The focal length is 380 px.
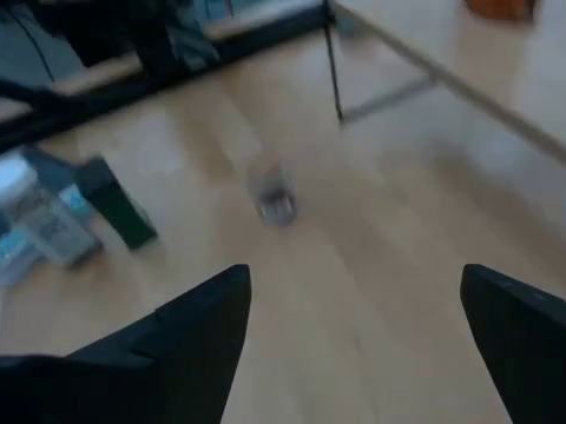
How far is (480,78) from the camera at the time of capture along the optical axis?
0.231 metres

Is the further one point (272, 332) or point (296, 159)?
point (296, 159)

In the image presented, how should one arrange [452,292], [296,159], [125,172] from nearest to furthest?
1. [452,292]
2. [296,159]
3. [125,172]

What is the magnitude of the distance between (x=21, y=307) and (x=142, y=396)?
0.403m

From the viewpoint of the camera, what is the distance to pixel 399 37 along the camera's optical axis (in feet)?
0.940

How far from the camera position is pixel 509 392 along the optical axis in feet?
0.257

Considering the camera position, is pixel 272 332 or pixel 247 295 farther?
pixel 272 332

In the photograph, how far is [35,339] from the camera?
0.356m

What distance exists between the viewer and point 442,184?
36.7cm

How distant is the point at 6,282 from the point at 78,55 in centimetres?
69.8

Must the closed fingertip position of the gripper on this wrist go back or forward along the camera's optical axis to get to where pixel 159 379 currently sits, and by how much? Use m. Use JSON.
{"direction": "back", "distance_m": 0.046}

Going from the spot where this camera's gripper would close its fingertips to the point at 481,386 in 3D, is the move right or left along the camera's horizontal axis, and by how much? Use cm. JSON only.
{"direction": "right", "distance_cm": 11.3}

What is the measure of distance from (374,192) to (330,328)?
0.487ft

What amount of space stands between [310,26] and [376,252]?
0.459m

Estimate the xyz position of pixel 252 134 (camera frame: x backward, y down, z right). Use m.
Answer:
(-0.488, -0.097, -0.036)

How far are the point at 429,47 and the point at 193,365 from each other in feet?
0.899

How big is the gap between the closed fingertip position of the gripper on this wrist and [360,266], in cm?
22.6

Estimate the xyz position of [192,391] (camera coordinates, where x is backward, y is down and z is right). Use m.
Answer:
(-0.073, 0.034, -0.017)

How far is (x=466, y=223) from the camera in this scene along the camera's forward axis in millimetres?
331

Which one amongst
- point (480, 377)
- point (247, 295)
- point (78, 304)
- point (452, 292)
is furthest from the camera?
point (78, 304)

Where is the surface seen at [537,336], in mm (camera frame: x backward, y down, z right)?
(-69, 24, 49)

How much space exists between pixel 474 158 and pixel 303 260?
209 millimetres

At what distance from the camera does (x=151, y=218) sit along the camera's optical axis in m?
0.428

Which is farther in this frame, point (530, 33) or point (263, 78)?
point (263, 78)

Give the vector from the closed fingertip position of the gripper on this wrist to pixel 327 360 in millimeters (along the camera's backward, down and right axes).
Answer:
(-173, 92, 12)

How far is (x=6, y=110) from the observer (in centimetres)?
64.7

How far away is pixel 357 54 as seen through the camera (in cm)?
56.6
